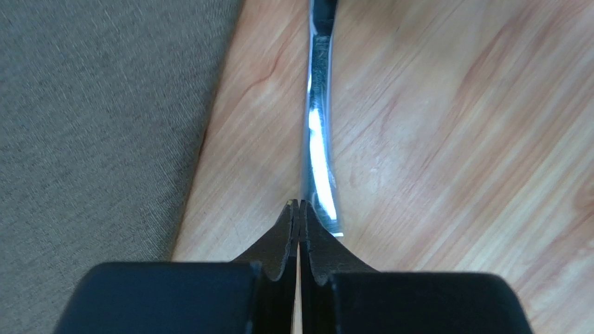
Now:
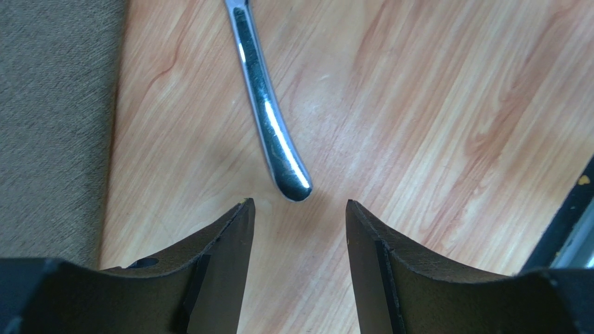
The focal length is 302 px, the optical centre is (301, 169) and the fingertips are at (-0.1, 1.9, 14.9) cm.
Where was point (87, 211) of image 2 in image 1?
[172, 205]
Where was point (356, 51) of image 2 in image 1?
[462, 79]
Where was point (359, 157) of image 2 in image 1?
[448, 193]
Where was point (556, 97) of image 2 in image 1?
out of view
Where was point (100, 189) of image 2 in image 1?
[185, 186]
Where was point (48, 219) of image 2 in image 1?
[138, 207]
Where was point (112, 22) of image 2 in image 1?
[224, 29]
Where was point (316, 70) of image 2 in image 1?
[415, 95]
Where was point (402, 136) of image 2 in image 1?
[500, 176]
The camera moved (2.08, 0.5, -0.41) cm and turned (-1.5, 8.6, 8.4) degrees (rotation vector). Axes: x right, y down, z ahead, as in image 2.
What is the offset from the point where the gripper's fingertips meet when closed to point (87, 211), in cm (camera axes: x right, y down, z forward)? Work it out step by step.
Match in image 1: (172, 205)
Lens distortion: small
Without the rotation = (172, 205) rotated by (1.5, -8.6, -8.4) degrees = (122, 223)
Disparity in x = 122 − 87 = 35 px
Pixels from centre = 122 − 301 = -179 px
Depth = (focal length × move right − pixels from centre × move ahead) / disparity = (302 × 2.08 − (-179) × (-0.41)) / 35 = (628.16 − 73.39) / 35 = 554.77 / 35 = 15.9 cm
Right of the camera = (x − centre x) × depth / focal length = (87 − 301) × 15.9 / 302 = -11.3 cm
Down from the camera = (y − centre y) × depth / focal length = (211 − 169) × 15.9 / 302 = 2.2 cm
From the fingertips = (right, down, depth) − fingertips = (-11.3, 2.2, 15.9) − (-0.1, 1.9, 14.9) = (-11.2, 0.3, 1.0) cm
Between the fingers? no
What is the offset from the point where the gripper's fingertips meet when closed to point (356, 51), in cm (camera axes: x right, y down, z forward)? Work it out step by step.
Match in image 1: (462, 79)
Lens distortion: small
Without the rotation = (462, 79) rotated by (1.5, -8.6, -8.4) degrees = (395, 58)
Disparity in x = 395 − 356 = 39 px
Pixels from centre = 395 − 301 = 94 px
Depth = (focal length × move right − pixels from centre × move ahead) / disparity = (302 × 2.08 − 94 × (-0.41)) / 39 = (628.16 − (-38.54)) / 39 = 666.7 / 39 = 17.1 cm
Right of the camera = (x − centre x) × depth / focal length = (356 − 301) × 17.1 / 302 = 3.1 cm
Down from the camera = (y − centre y) × depth / focal length = (51 − 169) × 17.1 / 302 = -6.7 cm
From the fingertips = (right, down, depth) − fingertips = (3.1, -6.7, 17.1) − (-0.1, 1.9, 14.9) = (3.2, -8.6, 2.2) cm
Between the fingers? no
